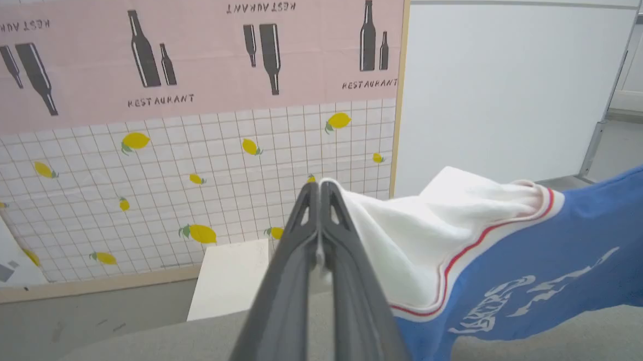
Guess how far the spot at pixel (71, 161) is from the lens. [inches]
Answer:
27.8 in
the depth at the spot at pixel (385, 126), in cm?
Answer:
87.2 cm
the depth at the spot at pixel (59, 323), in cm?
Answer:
83.8 cm
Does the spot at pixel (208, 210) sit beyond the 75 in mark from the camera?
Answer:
nope
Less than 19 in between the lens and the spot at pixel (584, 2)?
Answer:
nope
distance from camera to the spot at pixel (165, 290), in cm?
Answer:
94.9 cm
